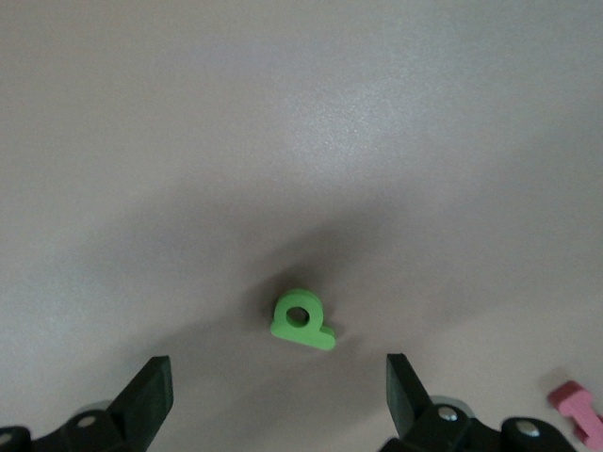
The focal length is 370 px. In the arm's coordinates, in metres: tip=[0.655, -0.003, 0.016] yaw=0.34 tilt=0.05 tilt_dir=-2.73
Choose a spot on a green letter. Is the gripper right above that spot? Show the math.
Green letter: pixel (301, 320)
Spot straight below the gripper: (283, 338)
Gap right in the picture ≈ 0.010 m
Gap up in the picture ≈ 0.009 m
Picture right, in the arm's axes = (cos(yaw), sin(yaw)) = (cos(0.34), sin(0.34)) = (0.943, 0.333)
Picture up, in the arm's axes = (-sin(yaw), cos(yaw)) = (-0.333, 0.943)
Move = gap right * picture right + gap up * picture up = 0.010 * (0.943, 0.333) + 0.009 * (-0.333, 0.943) = (0.006, 0.012) m
Goal = tip + move = (0.655, -0.003) + (0.006, 0.012) = (0.661, 0.009) m
Length of the move = sqrt(0.006^2 + 0.012^2) = 0.013 m
Lined up (within 0.02 m)? 0.013 < 0.02, so yes
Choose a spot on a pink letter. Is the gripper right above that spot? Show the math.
Pink letter: pixel (578, 409)
Spot straight below the gripper: (283, 338)
Gap right in the picture ≈ 0.149 m
Gap up in the picture ≈ -0.036 m
Picture right, in the arm's axes = (cos(yaw), sin(yaw)) = (cos(0.34), sin(0.34)) = (0.943, 0.333)
Picture up, in the arm's axes = (-sin(yaw), cos(yaw)) = (-0.333, 0.943)
Move = gap right * picture right + gap up * picture up = 0.149 * (0.943, 0.333) + (-0.036) * (-0.333, 0.943) = (0.152, 0.016) m
Goal = tip + move = (0.655, -0.003) + (0.152, 0.016) = (0.807, 0.013) m
Length of the move = sqrt(0.152^2 + 0.016^2) = 0.153 m
Lined up (within 0.02 m)? 0.153 >= 0.02, so no
